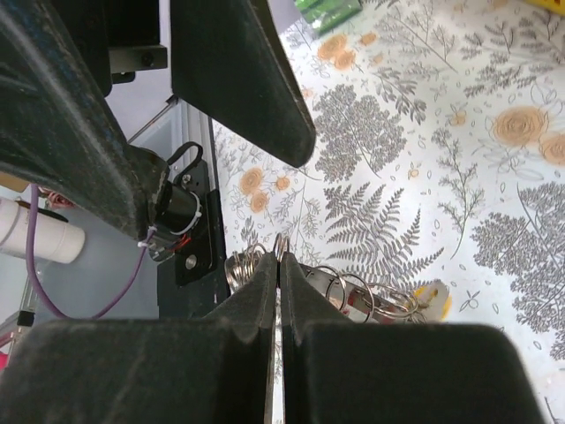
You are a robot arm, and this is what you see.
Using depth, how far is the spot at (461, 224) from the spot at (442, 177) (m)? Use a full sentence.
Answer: The estimated distance from the spot at (442, 177) to the spot at (461, 224) is 0.050 meters.
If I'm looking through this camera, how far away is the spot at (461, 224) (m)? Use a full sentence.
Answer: From the viewpoint of this photo, the spot at (461, 224) is 0.293 meters away.
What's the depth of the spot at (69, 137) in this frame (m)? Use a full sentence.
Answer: From the lens, the spot at (69, 137) is about 0.068 meters away.
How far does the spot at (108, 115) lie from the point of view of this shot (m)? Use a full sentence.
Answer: The camera's distance to the spot at (108, 115) comes out to 0.069 meters.
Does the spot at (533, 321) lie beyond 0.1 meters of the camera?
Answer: Yes.
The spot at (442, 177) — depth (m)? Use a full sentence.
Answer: From the viewpoint of this photo, the spot at (442, 177) is 0.319 meters away.
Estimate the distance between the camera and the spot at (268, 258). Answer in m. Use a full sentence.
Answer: The distance from the camera to the spot at (268, 258) is 0.133 meters.
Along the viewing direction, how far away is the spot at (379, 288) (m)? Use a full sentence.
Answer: The spot at (379, 288) is at a depth of 0.311 meters.
